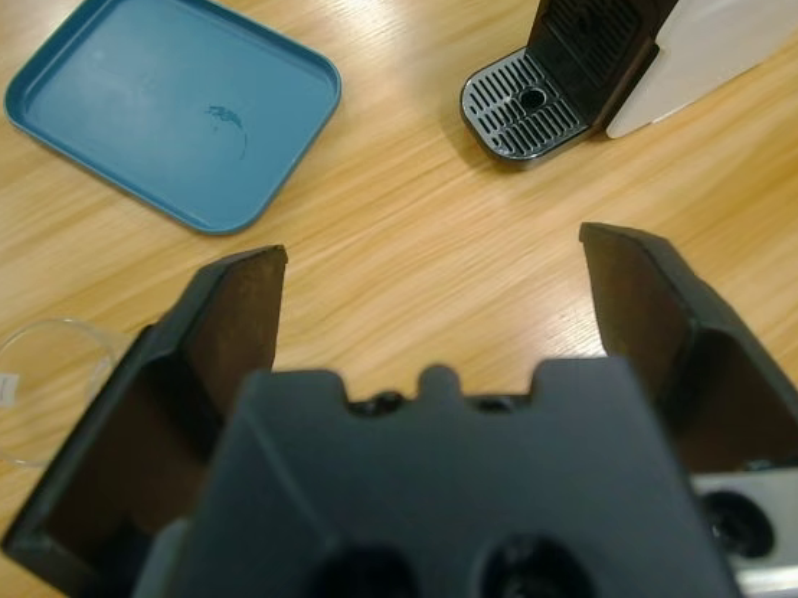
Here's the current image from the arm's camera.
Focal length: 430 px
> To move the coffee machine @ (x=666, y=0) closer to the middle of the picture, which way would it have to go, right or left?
left
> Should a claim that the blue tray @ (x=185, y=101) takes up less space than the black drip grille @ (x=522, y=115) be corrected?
yes
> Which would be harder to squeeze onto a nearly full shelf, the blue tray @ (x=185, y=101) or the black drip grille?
the blue tray
